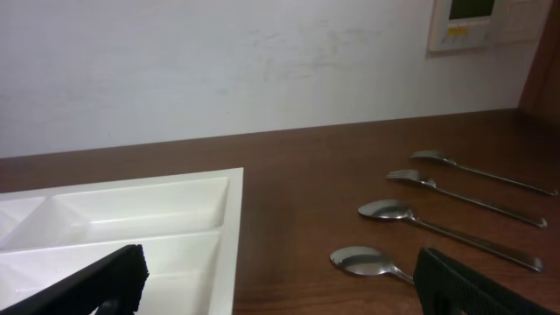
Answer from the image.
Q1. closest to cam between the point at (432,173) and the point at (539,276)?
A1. The point at (539,276).

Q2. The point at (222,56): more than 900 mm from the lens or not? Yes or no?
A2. No.

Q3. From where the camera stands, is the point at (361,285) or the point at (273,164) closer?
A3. The point at (361,285).

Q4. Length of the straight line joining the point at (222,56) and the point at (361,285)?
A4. 469 mm.

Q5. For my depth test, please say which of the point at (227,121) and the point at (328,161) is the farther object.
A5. The point at (227,121).

